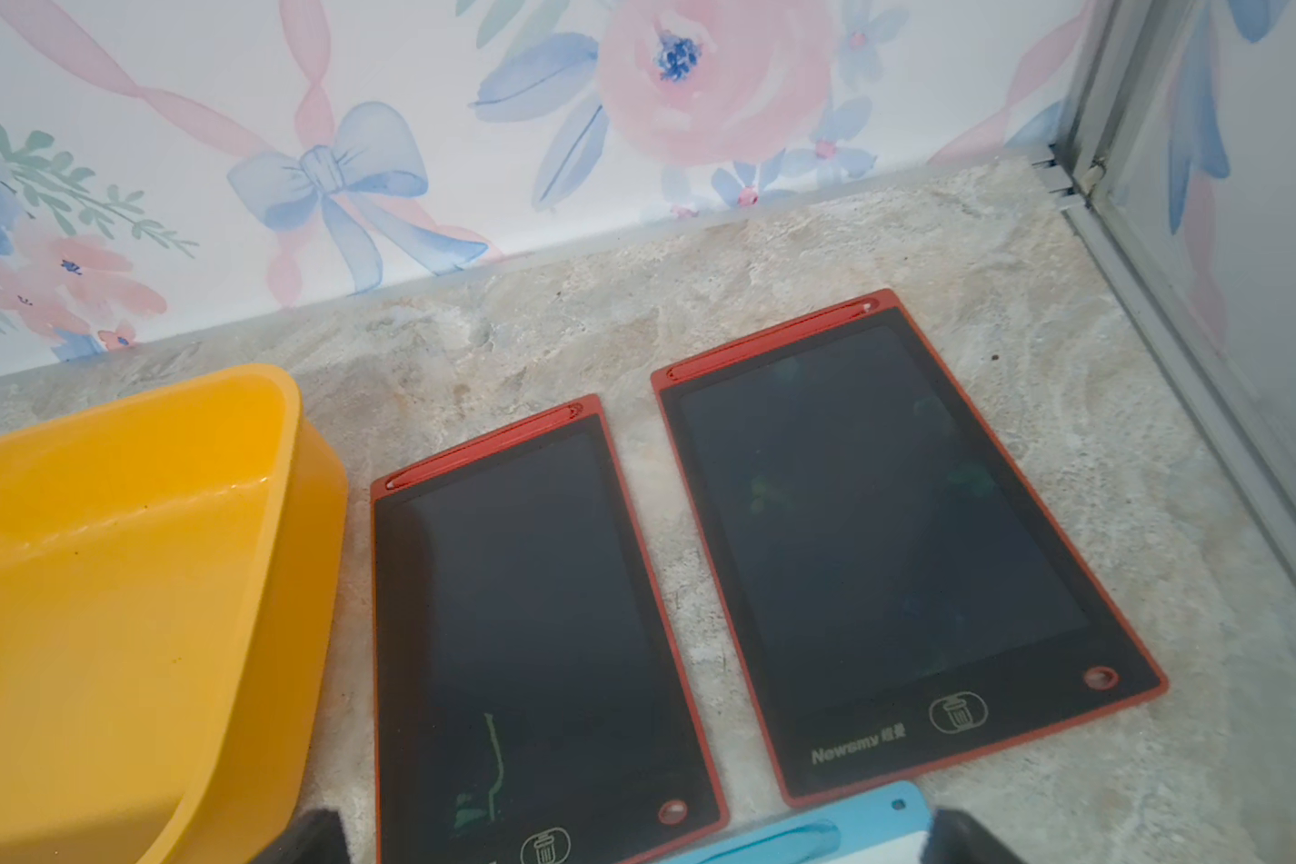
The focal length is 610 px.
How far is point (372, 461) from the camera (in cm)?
39.0
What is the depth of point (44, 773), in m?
0.32
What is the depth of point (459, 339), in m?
0.44
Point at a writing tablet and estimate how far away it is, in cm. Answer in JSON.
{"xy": [543, 762], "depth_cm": 26.1}
